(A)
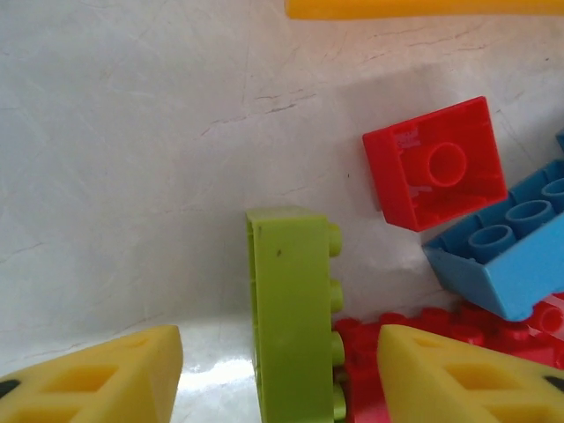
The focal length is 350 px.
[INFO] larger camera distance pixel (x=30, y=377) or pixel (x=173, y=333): Pixel (x=173, y=333).
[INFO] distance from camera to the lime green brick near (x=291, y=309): 9 centimeters.
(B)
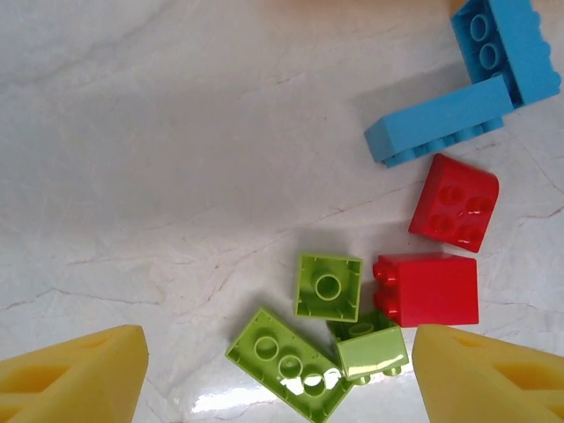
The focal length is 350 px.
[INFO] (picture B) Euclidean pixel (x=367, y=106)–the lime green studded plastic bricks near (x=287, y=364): 15 centimeters.
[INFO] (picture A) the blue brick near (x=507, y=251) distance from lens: 10 centimeters.
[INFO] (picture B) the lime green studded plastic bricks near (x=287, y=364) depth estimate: 18 centimeters.
